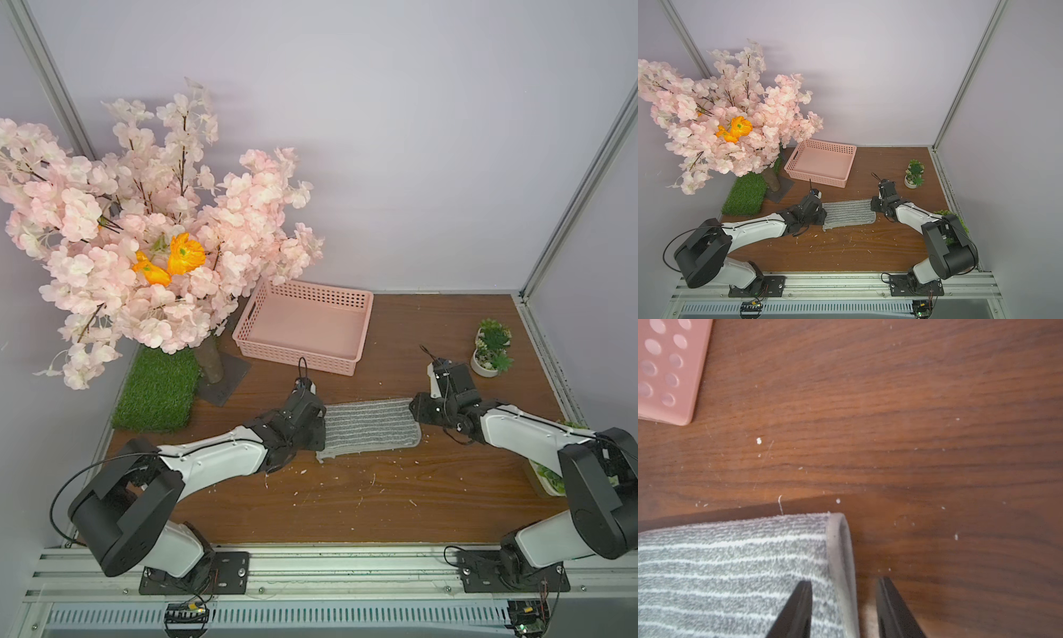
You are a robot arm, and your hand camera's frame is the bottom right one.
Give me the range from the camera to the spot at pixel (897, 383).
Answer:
12.9 cm
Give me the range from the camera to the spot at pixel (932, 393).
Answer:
12.3 cm
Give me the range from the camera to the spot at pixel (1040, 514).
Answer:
10.6 cm
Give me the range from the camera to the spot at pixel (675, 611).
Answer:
13.4 cm
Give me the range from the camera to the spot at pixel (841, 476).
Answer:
13.3 cm
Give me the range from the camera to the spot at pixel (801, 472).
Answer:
14.1 cm
